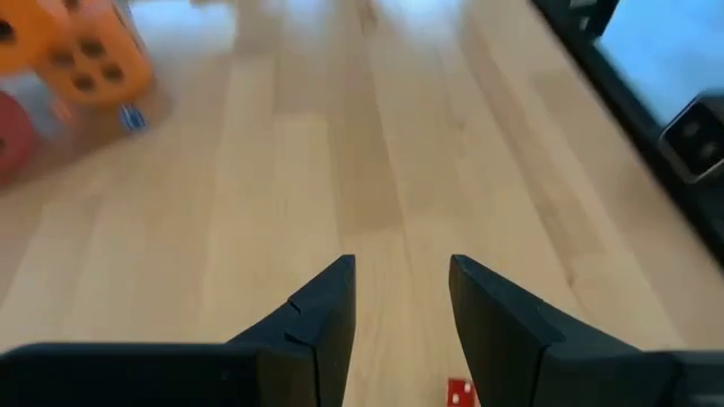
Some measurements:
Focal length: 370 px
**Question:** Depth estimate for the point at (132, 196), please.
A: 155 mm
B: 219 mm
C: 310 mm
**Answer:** C: 310 mm

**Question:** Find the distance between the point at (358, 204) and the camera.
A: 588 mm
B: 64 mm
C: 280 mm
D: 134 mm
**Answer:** C: 280 mm

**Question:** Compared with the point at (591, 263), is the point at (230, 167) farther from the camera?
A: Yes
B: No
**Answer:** A: Yes

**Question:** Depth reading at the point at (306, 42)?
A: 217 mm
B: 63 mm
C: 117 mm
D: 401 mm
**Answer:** D: 401 mm

